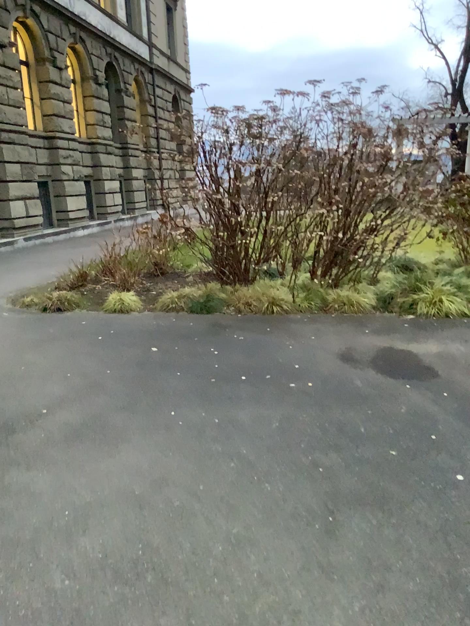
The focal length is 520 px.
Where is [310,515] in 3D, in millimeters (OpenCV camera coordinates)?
(367, 1003, 2477)

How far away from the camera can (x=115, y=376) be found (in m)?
4.25

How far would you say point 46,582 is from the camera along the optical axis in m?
2.08

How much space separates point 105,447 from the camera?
10.3 feet

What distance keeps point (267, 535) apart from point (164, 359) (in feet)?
8.19

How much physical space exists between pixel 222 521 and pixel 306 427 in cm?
108

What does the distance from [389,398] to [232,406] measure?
115 cm

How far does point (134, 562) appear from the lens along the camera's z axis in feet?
7.15

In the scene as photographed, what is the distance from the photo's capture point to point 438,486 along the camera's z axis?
273cm

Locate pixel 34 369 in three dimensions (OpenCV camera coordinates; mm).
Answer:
(-1707, 540, 4434)

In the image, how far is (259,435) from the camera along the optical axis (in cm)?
327

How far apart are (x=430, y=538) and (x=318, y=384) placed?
71.7 inches

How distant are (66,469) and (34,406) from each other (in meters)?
0.98

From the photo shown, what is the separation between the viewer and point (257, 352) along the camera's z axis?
15.8 feet

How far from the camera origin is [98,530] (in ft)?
7.81

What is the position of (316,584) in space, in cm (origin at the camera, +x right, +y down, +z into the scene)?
(32, 110, 206)

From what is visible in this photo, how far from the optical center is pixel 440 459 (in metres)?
2.99

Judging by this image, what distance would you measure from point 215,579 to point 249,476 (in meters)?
0.76
